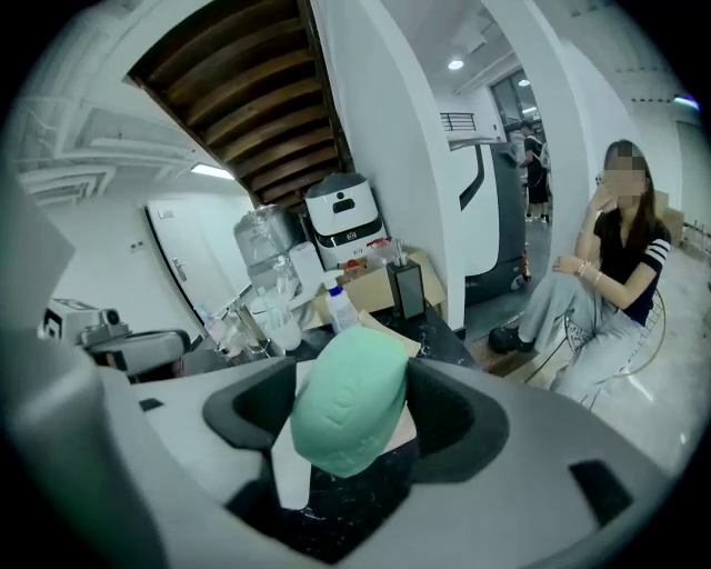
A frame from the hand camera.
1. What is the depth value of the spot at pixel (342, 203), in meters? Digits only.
1.15
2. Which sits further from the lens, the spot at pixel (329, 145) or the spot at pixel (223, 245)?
spot at pixel (223, 245)
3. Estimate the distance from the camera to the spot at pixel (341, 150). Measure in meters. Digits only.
1.73
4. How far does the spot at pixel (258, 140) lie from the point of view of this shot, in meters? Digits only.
1.22
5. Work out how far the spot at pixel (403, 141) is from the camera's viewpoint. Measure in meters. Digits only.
0.60
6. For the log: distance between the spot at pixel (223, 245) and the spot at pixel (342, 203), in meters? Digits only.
2.88
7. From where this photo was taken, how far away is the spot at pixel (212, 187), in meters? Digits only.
2.49
